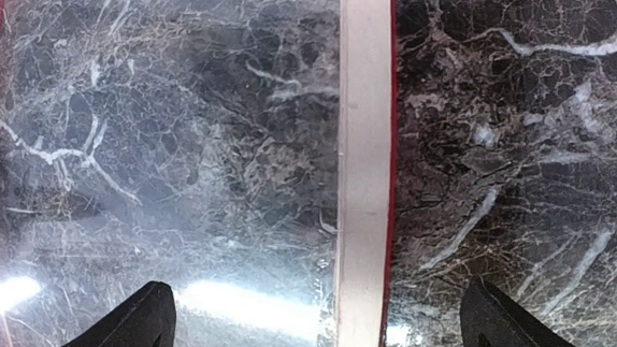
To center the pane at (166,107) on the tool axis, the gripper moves 7.2 cm to the left and 2.2 cm up.
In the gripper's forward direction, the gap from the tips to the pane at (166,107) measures 8.8 cm.
